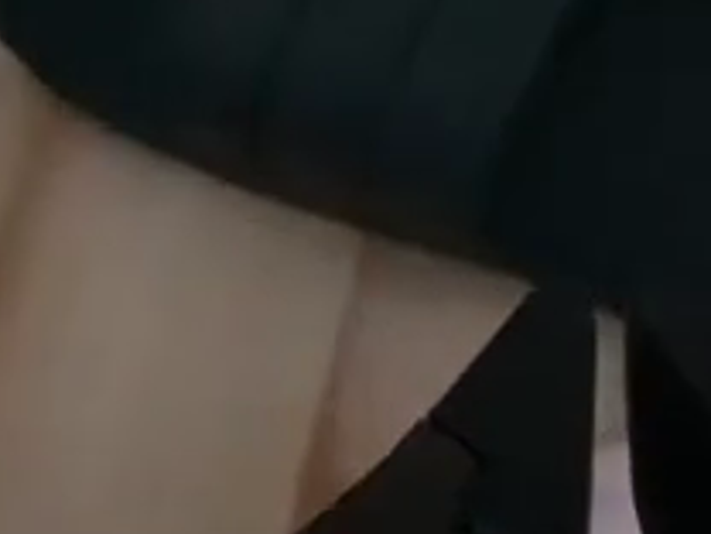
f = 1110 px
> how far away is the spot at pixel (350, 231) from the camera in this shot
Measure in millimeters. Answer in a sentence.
The range from the camera to the spot at pixel (350, 231) is 261 mm.
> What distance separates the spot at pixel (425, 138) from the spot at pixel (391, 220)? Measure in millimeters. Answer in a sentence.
The distance of the spot at pixel (425, 138) from the spot at pixel (391, 220) is about 25 mm.
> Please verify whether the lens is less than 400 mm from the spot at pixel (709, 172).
yes
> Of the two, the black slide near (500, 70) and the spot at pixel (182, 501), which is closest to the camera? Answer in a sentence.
Comparing the black slide near (500, 70) with the spot at pixel (182, 501), the nearer to the camera is the black slide near (500, 70).
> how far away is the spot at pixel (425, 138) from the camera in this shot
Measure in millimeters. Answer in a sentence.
The distance between the lens and the spot at pixel (425, 138) is 211 mm.
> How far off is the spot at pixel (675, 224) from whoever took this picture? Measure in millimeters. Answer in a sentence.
Relative to the camera, the spot at pixel (675, 224) sits at a depth of 234 mm.
